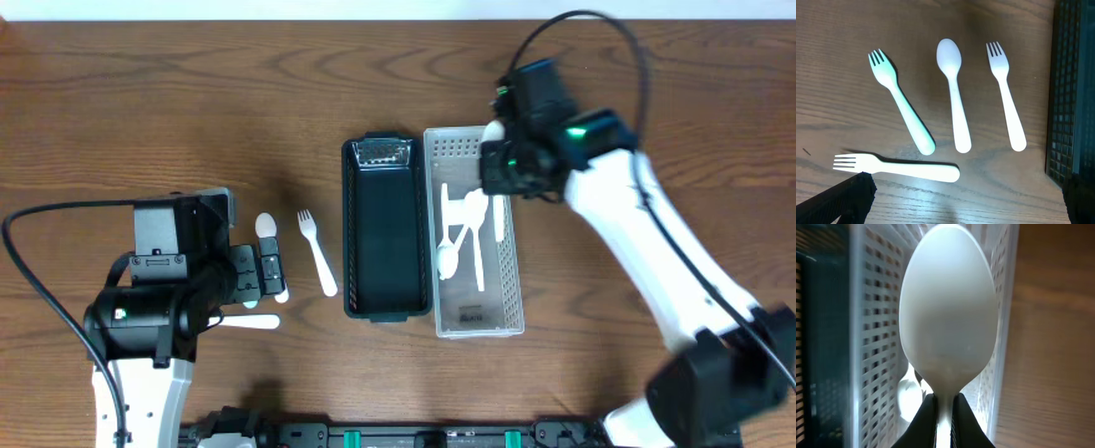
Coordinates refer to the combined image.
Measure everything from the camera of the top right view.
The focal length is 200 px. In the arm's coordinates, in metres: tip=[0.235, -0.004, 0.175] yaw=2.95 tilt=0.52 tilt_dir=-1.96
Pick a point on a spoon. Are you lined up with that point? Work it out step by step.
Spoon: at (954, 93)
Where the gripper would land: (950, 143)
Error right in the image ≈ 0.004 m
Error up in the image ≈ 0.069 m
Image right, in the arm's axes = (cos(yaw), sin(yaw)) = (cos(2.95), sin(2.95)) = (-0.982, 0.190)
Image up, in the arm's axes = (-sin(yaw), cos(yaw)) = (-0.190, -0.982)
Move = error right · image right + error up · image up = 0.004 · (-0.982, 0.190) + 0.069 · (-0.190, -0.982) = (-0.017, -0.067) m
New position = tip + move = (0.235, -0.004) + (-0.017, -0.067) = (0.218, -0.071) m
Distance to move = √((-0.017)² + (-0.067)²) = 0.069 m
Lined up (within 0.02 m)? 0.069 ≥ 0.02, so no
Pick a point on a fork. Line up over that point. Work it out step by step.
Fork: at (910, 118)
Where the gripper would land: (950, 143)
Error right in the image ≈ -0.056 m
Error up in the image ≈ 0.034 m
Image right, in the arm's axes = (cos(yaw), sin(yaw)) = (cos(2.95), sin(2.95)) = (-0.982, 0.190)
Image up, in the arm's axes = (-sin(yaw), cos(yaw)) = (-0.190, -0.982)
Move = error right · image right + error up · image up = -0.056 · (-0.982, 0.190) + 0.034 · (-0.190, -0.982) = (0.049, -0.044) m
New position = tip + move = (0.235, -0.004) + (0.049, -0.044) = (0.284, -0.048) m
Distance to move = √(0.049² + (-0.044)²) = 0.066 m
Already lined up (within 0.02 m)? 0.066 ≥ 0.02, so no
